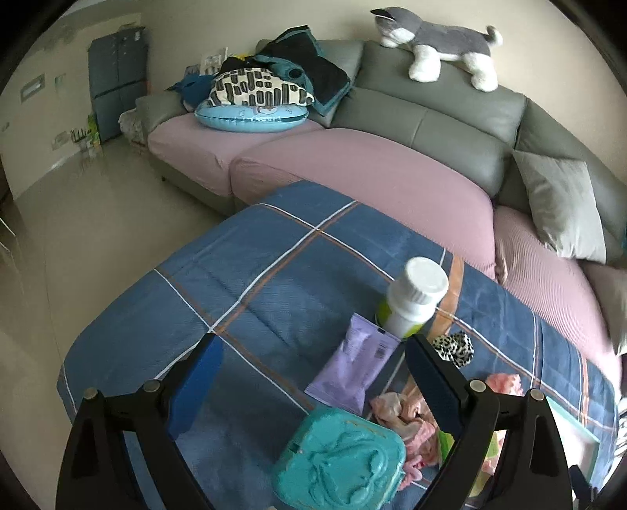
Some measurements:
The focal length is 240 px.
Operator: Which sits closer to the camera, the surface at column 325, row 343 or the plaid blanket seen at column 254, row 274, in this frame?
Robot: surface at column 325, row 343
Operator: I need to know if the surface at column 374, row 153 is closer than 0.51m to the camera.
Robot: Nope
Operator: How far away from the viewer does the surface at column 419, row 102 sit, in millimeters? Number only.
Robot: 736
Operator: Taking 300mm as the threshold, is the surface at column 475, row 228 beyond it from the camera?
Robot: Yep
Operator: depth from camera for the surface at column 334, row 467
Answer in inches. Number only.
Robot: 4.5
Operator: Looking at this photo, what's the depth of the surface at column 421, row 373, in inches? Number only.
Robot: 3.5
